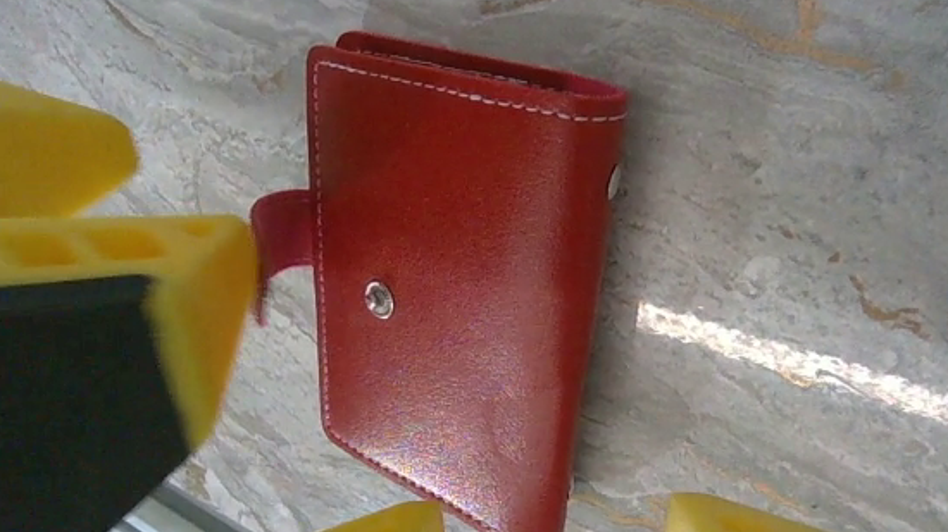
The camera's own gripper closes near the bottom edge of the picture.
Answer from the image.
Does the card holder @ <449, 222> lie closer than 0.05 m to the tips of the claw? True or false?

False.

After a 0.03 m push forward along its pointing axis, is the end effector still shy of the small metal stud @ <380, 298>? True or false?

True.

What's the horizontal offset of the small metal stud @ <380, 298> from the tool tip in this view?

Left 0.040 m.

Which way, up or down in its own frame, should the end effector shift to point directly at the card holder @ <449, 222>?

Up.

